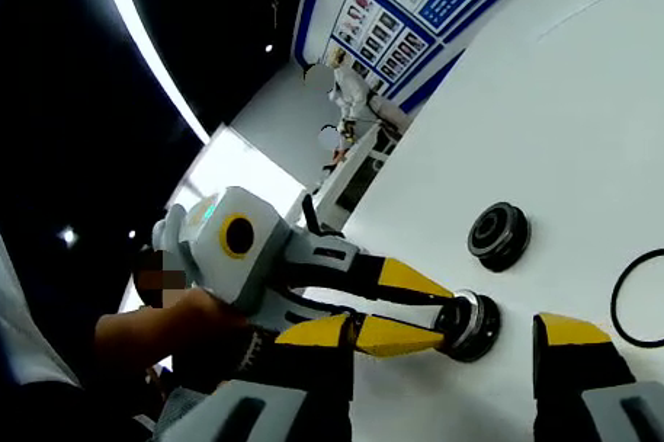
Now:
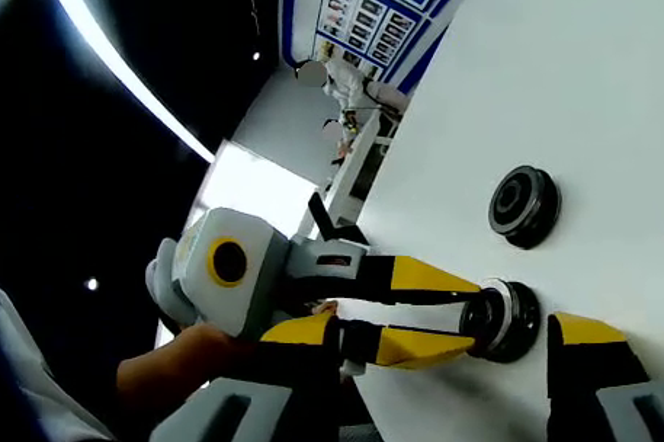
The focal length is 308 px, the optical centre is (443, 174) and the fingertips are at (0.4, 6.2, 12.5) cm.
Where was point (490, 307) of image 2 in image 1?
[459, 313]
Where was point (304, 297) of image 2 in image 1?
[296, 281]
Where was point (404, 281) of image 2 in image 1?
[390, 279]
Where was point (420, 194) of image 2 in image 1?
[407, 211]
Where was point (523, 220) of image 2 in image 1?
[496, 247]
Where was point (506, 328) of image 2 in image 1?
[469, 332]
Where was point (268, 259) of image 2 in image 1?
[270, 241]
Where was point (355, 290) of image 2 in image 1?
[344, 282]
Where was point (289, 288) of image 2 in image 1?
[284, 270]
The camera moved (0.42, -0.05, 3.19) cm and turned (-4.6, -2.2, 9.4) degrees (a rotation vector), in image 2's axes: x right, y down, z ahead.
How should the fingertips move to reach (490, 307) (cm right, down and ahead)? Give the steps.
In image 1: (459, 313)
Lens distortion: small
Without the rotation = (459, 313) rotated by (4.6, 2.2, -9.4) degrees = (490, 280)
Parallax in y = 280 - 307 = -27 px
Pixels from centre = 280 - 174 = 106 px
Depth = (focal length * move down - pixels from centre * move ahead) / parallax = (308 * (-0.05) - 106 * 3.19) / (-27) = (-15.4 - 338.14) / (-27) = -353.54 / (-27) = 13.1 cm
Right of the camera ≈ 2.2 cm
Down from the camera ≈ 6.1 cm
Offset = (right, down, depth) - fingertips = (2.2, 6.1, 13.1) - (0.4, 6.2, 12.5) = (1.8, -0.1, 0.6) cm
Between the fingers? maybe
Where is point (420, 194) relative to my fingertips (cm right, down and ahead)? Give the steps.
In image 1: (407, 211)
Lens distortion: small
Without the rotation = (407, 211) rotated by (4.6, 2.2, -9.4) degrees = (424, 190)
Parallax in x = 424 - 420 = 4 px, too small to triangulate
Depth by eye ≈ 37.0 cm
Right of the camera = (x - centre x) * depth / focal length = (420 - 443) * 37.0 / 308 = -2.8 cm
Down from the camera = (y - centre y) * depth / focal length = (194 - 174) * 37.0 / 308 = 2.4 cm
Offset = (right, down, depth) - fingertips = (-2.8, 2.4, 37.0) - (0.4, 6.2, 12.5) = (-3.2, -3.8, 24.5) cm
Between the fingers? no
